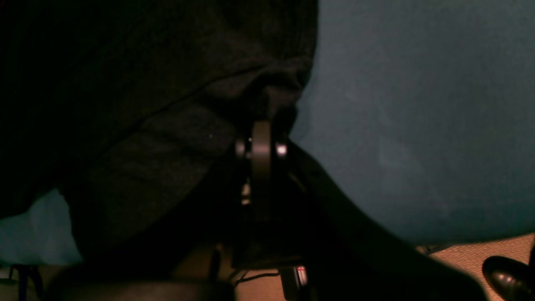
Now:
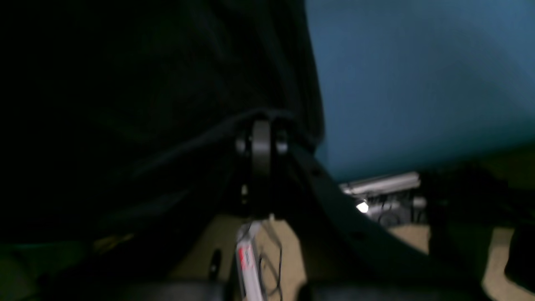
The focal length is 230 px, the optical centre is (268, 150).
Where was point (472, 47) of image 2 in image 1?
out of view
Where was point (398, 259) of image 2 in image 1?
on the gripper
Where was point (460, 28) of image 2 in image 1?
out of view
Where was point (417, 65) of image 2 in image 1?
out of view
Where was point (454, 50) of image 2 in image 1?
out of view
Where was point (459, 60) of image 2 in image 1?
out of view
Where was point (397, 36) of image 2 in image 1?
out of view
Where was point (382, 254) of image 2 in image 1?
on the gripper
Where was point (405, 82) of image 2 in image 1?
out of view
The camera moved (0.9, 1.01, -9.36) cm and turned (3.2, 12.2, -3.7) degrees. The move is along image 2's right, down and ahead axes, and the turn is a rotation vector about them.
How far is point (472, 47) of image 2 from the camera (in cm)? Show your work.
Same point in image 1: out of view, so can't triangulate
Depth ~ 17.1 cm
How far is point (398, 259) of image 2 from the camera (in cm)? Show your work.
Same point in image 1: it moves with the camera, so can't triangulate
Depth ~ 4.8 cm
